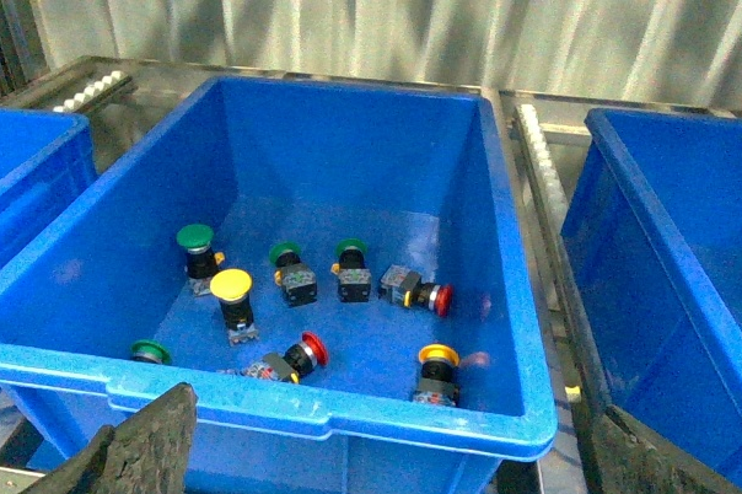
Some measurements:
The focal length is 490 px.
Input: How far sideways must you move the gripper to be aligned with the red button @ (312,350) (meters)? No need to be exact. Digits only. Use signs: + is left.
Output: 0.04
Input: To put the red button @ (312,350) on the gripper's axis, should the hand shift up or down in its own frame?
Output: down
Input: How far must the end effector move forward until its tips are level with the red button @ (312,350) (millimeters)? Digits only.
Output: 304
